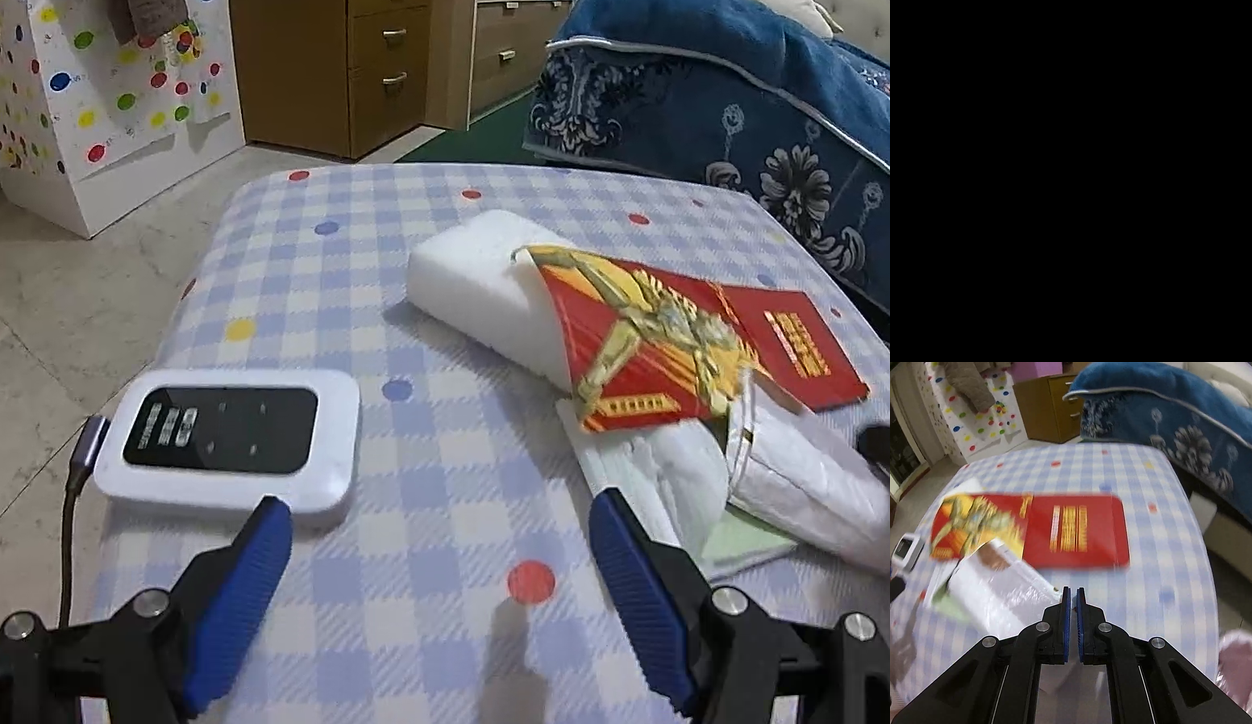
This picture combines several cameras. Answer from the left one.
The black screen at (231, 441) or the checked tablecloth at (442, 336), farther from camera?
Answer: It's the checked tablecloth.
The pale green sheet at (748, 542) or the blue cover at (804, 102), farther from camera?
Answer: It's the blue cover.
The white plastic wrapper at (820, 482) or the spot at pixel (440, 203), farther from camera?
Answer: It's the spot at pixel (440, 203).
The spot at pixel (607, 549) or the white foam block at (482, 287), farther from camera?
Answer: It's the white foam block at (482, 287).
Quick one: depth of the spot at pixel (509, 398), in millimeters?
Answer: Maybe 194 millimeters.
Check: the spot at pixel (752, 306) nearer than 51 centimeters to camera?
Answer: yep
